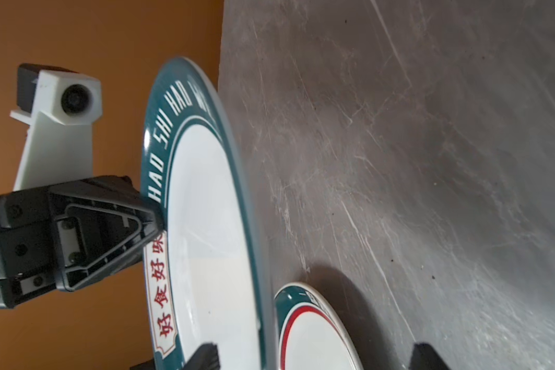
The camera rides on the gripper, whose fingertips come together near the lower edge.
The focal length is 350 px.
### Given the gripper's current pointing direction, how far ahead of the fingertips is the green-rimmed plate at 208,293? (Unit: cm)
7.5 centimetres.

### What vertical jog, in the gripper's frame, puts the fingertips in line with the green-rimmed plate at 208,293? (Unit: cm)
5.4 centimetres down.

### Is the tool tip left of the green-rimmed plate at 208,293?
No.

